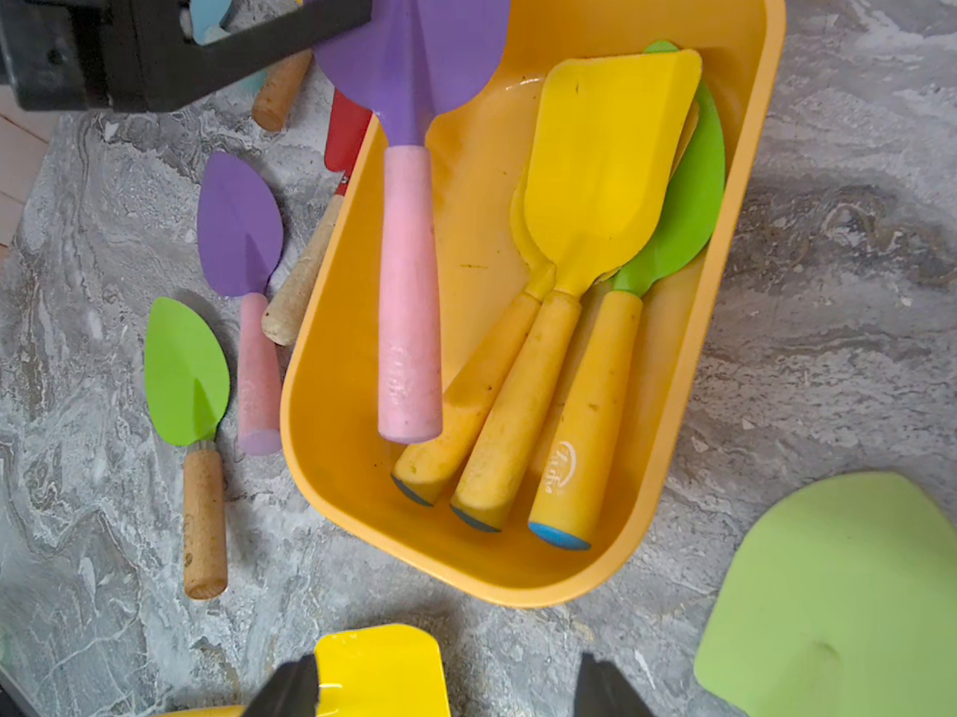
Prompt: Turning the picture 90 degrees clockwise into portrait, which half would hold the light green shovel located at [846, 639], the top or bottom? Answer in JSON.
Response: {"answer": "bottom"}

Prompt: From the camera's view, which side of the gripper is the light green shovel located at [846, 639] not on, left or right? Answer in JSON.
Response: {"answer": "left"}

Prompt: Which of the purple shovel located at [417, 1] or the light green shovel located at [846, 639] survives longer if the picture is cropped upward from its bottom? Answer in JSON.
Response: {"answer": "the purple shovel"}

